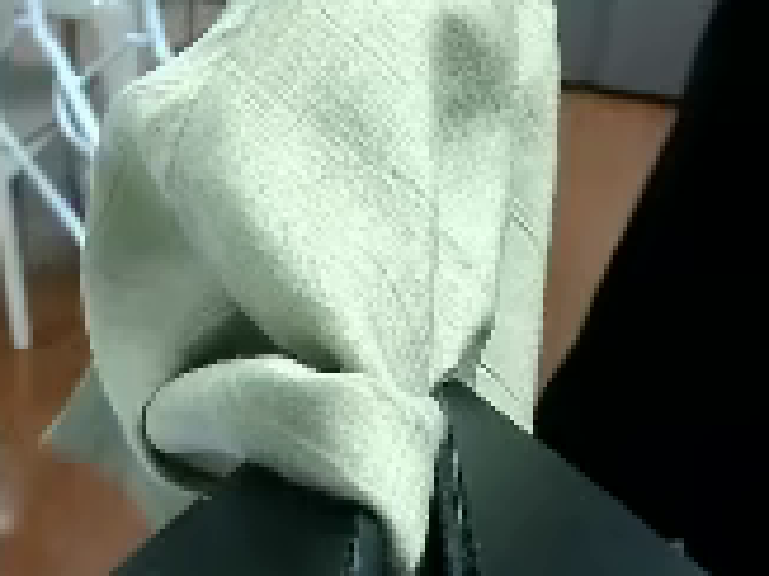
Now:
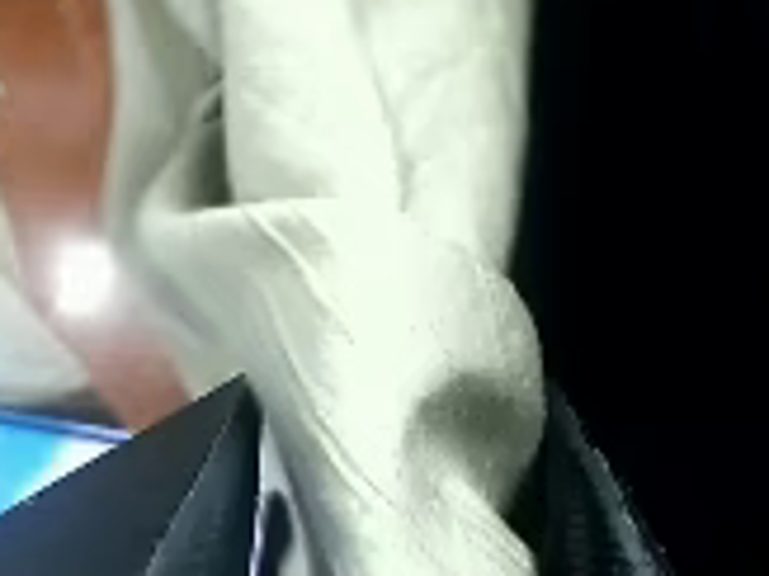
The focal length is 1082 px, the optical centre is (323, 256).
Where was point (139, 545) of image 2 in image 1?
on the gripper
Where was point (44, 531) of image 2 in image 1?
on the gripper
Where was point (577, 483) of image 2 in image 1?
on the gripper
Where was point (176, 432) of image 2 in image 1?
on the gripper
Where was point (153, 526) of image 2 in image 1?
on the gripper
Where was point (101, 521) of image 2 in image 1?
on the gripper
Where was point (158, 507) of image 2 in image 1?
on the gripper
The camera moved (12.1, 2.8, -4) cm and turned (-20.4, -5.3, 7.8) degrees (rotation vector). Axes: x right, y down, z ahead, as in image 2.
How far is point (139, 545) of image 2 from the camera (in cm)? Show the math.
Match in image 1: it moves with the camera, so can't triangulate
Depth by eye ≈ 11.3 cm
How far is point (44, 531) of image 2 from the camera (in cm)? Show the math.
Match in image 1: it moves with the camera, so can't triangulate
Depth by eye ≈ 11.3 cm
